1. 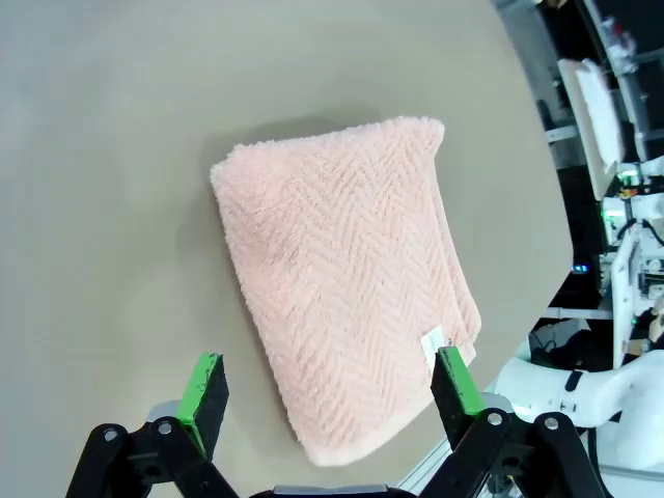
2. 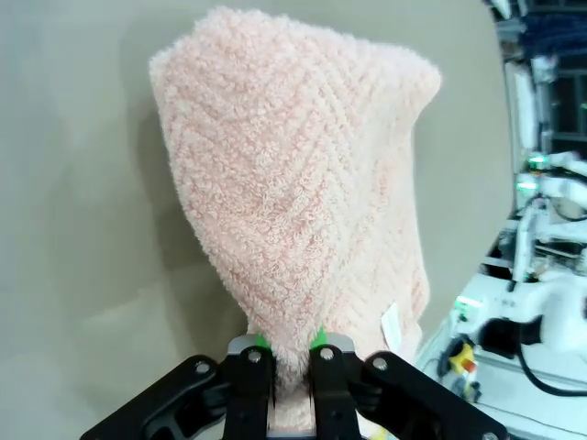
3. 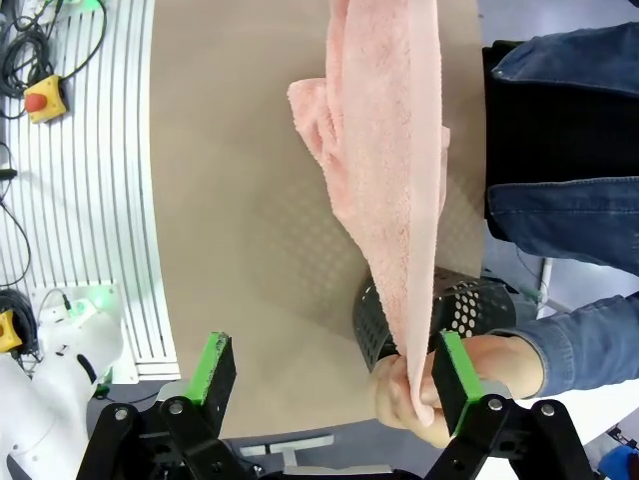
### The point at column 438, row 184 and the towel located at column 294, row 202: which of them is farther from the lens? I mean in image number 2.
The point at column 438, row 184

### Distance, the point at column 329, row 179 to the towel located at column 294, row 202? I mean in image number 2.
About 0.016 meters

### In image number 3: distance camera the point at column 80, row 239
About 0.640 meters

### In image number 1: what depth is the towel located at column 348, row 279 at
About 0.264 meters

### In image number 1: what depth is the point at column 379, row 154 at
About 0.274 meters

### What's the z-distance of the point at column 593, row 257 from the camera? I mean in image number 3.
About 0.431 meters

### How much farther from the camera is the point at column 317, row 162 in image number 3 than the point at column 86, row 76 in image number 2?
0.443 meters

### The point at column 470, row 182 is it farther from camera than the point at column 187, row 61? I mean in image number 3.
Yep

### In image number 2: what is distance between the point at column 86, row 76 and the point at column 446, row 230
About 0.448 meters

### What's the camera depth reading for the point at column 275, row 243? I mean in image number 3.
About 0.585 meters

